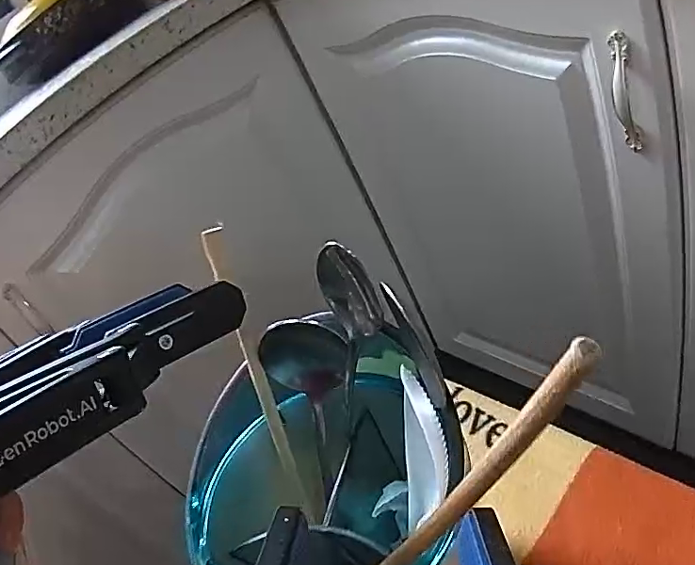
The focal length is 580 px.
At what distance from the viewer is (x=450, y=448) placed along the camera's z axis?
190 mm

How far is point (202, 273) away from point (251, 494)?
47.1 centimetres

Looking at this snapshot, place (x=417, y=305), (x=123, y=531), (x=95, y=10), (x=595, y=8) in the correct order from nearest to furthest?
1. (x=595, y=8)
2. (x=123, y=531)
3. (x=95, y=10)
4. (x=417, y=305)

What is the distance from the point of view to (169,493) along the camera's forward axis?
717mm

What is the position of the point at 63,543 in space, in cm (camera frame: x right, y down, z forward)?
(-36.6, 31.4, 61.7)

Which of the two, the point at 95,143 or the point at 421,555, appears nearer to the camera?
the point at 421,555

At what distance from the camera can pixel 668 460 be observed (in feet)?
2.34

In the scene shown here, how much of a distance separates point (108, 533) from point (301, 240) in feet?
1.53

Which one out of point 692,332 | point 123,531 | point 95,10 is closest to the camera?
point 692,332

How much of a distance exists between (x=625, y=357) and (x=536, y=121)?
0.32 meters

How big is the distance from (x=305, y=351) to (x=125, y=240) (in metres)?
0.45

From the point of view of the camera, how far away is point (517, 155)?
56.2cm

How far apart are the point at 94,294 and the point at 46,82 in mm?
423

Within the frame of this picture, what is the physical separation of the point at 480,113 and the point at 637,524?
1.386 ft

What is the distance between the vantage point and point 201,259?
0.68 m

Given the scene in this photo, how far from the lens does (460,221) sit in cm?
70.9

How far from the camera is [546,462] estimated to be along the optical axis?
302 mm

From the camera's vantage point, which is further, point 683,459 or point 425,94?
point 683,459

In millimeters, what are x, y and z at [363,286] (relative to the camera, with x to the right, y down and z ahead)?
(5, 2, 206)

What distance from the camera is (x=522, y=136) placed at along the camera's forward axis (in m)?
0.54

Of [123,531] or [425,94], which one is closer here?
[425,94]

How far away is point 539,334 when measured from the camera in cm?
76.2

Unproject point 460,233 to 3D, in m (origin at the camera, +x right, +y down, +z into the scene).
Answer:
(0.142, -0.064, 0.726)
